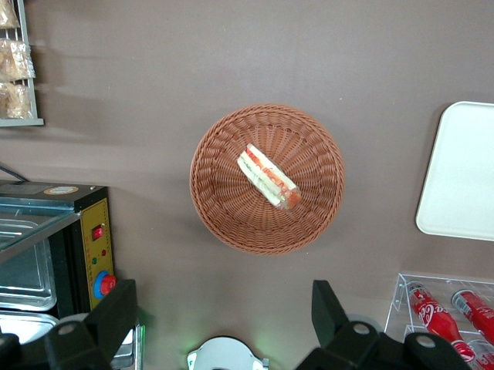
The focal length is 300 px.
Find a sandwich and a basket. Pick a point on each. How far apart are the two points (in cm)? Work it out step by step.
Sandwich: pixel (268, 177), depth ≈ 51.9 cm
Basket: pixel (225, 223), depth ≈ 61.6 cm
Offset across the image ≈ 12.3 cm
Depth offset = 61.6 - 51.9 = 9.7 cm
Straight-line distance = √(offset across the image² + depth offset²) = √(12.3² + 9.7²) = 15.7 cm
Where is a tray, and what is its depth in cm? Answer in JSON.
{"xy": [463, 177], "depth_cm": 58.7}
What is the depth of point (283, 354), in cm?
72.6
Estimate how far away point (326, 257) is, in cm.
65.3
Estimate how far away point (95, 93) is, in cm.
60.0
